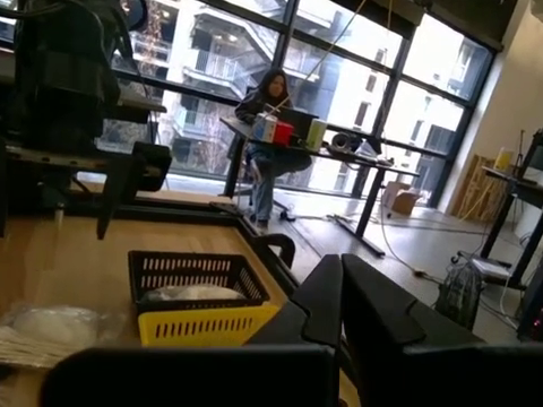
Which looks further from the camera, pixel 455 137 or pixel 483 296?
pixel 455 137

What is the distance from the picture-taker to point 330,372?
0.034 meters

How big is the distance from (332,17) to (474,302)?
123.94 inches

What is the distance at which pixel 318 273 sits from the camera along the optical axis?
0.089 meters

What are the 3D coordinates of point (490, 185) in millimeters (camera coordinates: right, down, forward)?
(3245, -260, 5090)

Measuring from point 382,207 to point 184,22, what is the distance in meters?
3.070

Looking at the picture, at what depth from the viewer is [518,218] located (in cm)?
447.5

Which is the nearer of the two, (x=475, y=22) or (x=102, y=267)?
(x=102, y=267)

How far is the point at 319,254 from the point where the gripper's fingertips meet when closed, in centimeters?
283.1

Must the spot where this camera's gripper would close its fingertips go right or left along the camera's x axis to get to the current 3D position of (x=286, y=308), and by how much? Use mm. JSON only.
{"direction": "left", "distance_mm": 19}

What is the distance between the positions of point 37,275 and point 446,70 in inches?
197.81

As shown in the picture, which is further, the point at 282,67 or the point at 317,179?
the point at 317,179

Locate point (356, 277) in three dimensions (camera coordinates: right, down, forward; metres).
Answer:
(0.021, 0.018, 0.086)

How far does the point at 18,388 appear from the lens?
32.6 centimetres

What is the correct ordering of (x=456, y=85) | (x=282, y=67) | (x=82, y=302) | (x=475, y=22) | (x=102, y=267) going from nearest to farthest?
(x=82, y=302) < (x=102, y=267) < (x=282, y=67) < (x=475, y=22) < (x=456, y=85)

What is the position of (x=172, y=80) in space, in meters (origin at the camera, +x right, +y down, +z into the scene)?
(-0.901, -1.133, 3.482)

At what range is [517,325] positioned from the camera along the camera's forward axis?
244.4cm

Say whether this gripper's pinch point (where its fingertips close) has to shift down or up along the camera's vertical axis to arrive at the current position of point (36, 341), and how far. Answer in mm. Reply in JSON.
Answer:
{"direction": "down", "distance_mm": 108}

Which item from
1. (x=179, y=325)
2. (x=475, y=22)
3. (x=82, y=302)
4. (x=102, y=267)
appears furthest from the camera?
(x=475, y=22)

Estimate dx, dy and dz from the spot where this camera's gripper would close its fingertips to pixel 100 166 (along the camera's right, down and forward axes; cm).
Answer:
(-17.9, -5.2, 24.8)

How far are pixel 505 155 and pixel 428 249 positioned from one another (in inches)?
45.72

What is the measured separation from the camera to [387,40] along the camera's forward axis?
13.192 feet

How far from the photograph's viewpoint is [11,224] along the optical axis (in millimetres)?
577

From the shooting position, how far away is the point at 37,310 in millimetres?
381

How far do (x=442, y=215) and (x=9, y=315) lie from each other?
216.68 inches

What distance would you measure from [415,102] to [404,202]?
1.301 meters

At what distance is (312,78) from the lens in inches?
153.50
